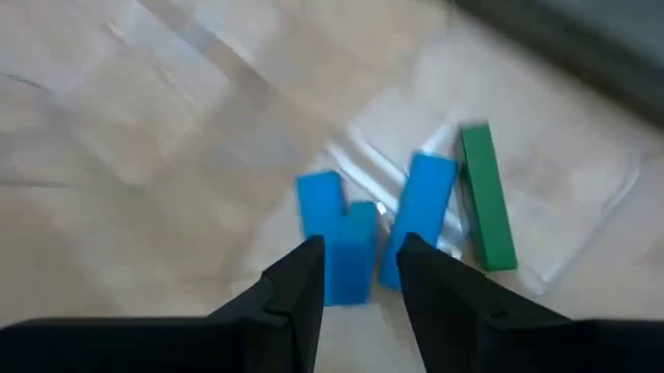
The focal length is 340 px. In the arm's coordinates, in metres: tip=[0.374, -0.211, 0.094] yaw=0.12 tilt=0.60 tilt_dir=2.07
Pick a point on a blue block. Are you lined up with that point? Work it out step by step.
Blue block: at (432, 174)
Where the gripper would land if lowered straight down: (391, 250)
Offset right in the image ≈ 0.025 m
Offset up in the image ≈ 0.040 m
Image right, in the arm's axes = (cos(yaw), sin(yaw)) = (cos(0.12), sin(0.12)) = (0.993, 0.120)
Image up, in the arm's axes = (-sin(yaw), cos(yaw)) = (-0.120, 0.993)
Move = offset right * image right + offset up * image up = 0.025 * (0.993, 0.120) + 0.040 * (-0.120, 0.993) = (0.020, 0.043) m
Goal = tip + move = (0.374, -0.211) + (0.020, 0.043) = (0.394, -0.168) m
Length of the move = sqrt(0.020^2 + 0.043^2) = 0.047 m
Lined up (within 0.02 m)? 0.047 >= 0.02, so no
